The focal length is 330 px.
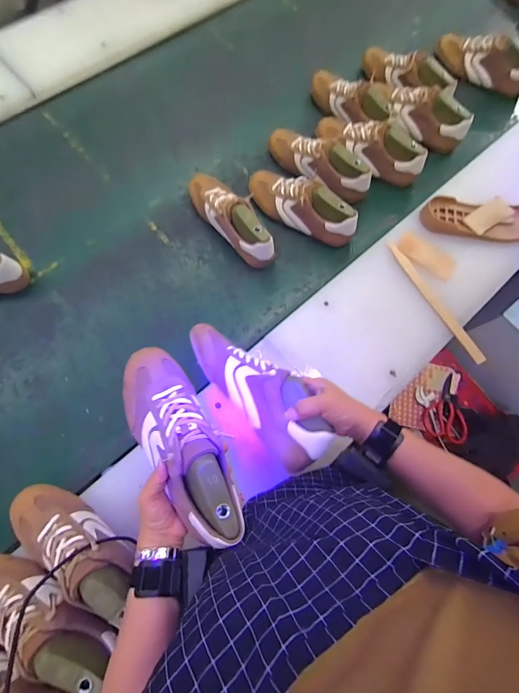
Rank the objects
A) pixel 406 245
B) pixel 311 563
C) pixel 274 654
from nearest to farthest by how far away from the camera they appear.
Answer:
pixel 274 654
pixel 311 563
pixel 406 245

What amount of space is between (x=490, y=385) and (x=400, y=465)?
0.714 m

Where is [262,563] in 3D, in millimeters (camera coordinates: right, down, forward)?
(2, 183, 283)

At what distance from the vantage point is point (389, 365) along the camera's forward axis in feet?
2.089

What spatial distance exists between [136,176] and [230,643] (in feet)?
2.943

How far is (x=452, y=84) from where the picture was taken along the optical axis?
2.861 feet

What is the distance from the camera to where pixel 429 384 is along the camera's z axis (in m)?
0.915

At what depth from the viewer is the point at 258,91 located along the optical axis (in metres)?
1.032

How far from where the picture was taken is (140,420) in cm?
44.2

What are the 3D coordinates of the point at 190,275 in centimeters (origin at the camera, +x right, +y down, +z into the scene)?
(-15.3, -15.7, 73.9)

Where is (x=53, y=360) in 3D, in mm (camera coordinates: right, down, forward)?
(-407, 27, 660)

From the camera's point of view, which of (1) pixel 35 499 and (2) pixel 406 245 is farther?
(2) pixel 406 245

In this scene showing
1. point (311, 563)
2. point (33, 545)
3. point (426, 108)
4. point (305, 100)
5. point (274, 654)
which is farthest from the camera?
point (305, 100)

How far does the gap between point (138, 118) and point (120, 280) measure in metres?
0.461

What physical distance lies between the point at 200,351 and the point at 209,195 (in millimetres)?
411

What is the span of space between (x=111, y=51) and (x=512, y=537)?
4.193 feet

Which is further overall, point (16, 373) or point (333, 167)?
point (333, 167)

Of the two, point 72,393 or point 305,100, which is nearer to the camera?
point 72,393

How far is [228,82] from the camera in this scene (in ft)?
3.290

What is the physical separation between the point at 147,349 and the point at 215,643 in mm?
351

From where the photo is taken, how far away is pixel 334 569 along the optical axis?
0.825 feet

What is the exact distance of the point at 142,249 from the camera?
0.758 meters

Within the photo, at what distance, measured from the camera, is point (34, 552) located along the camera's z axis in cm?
47.8
